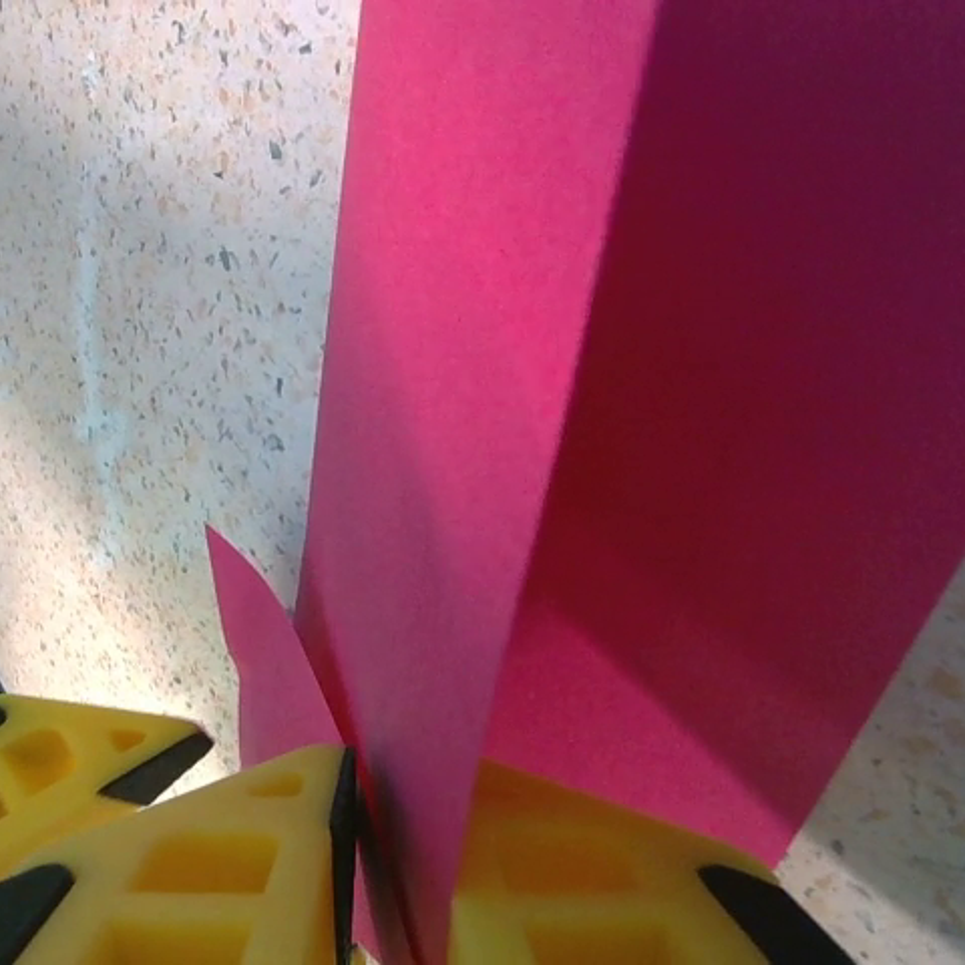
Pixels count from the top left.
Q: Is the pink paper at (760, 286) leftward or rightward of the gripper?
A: Right.
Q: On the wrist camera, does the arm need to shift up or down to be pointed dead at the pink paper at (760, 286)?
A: Up.
